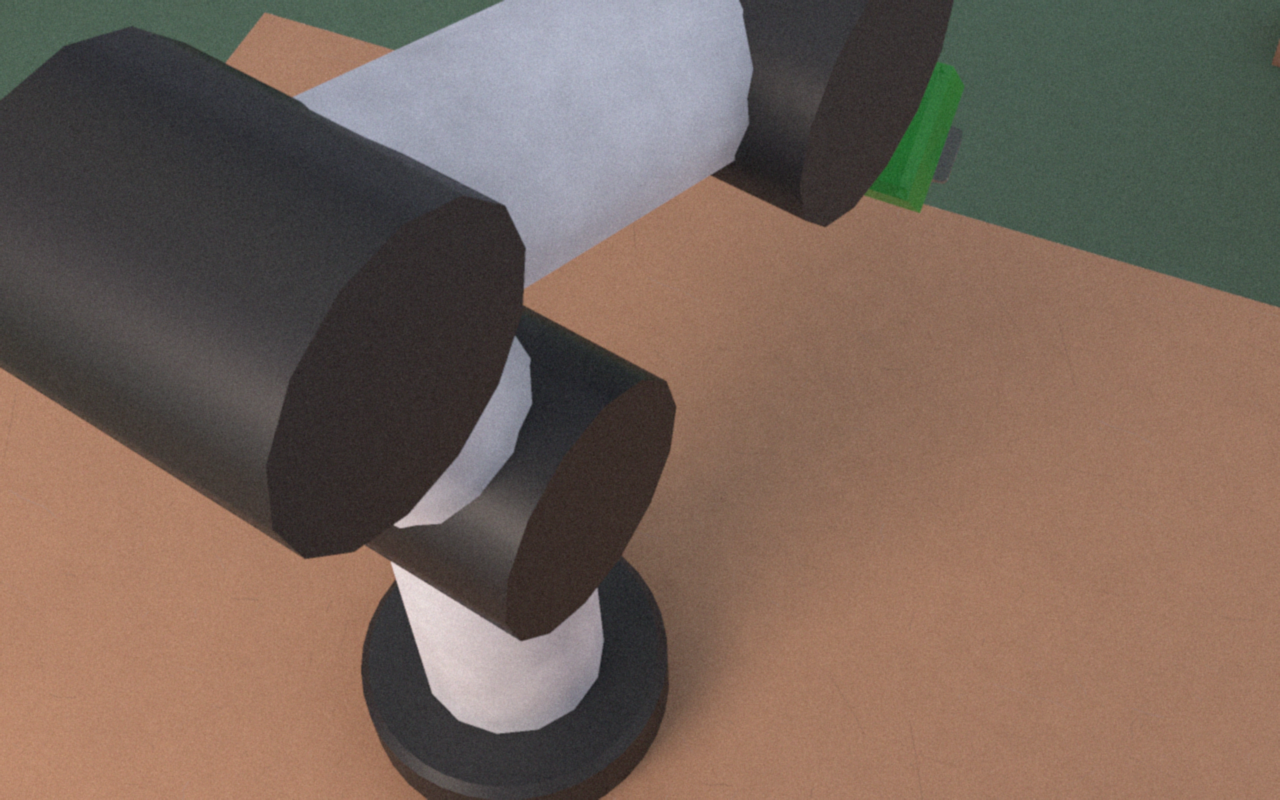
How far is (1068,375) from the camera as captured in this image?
84.5 centimetres

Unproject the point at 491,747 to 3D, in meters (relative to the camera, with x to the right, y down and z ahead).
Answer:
(-0.061, 0.142, 0.708)

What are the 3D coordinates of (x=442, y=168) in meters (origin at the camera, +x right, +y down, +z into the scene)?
(-0.051, -0.059, 0.443)

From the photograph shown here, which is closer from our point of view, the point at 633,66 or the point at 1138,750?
the point at 633,66

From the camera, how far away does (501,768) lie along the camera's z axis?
703 millimetres

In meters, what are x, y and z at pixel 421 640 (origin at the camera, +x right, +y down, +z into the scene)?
(-0.085, 0.094, 0.675)

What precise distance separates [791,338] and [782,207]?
0.312m

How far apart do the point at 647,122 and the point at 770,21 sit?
5.7cm

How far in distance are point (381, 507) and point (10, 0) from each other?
170.4cm

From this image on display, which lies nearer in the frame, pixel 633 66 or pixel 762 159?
pixel 633 66

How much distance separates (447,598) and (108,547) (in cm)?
26.2

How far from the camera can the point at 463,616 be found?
0.628 meters

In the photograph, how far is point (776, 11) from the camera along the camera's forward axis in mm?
519

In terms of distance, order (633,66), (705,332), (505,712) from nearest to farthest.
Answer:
(633,66) → (505,712) → (705,332)

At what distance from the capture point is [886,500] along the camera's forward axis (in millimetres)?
809

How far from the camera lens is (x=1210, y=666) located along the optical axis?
755 millimetres

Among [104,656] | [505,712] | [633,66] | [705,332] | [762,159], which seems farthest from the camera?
[705,332]

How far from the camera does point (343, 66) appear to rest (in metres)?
0.986

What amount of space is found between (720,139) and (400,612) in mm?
308

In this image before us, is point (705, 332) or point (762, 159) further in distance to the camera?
point (705, 332)

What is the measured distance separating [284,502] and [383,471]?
0.040 metres

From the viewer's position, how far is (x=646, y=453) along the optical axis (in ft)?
1.966

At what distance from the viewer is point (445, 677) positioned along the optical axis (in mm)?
683
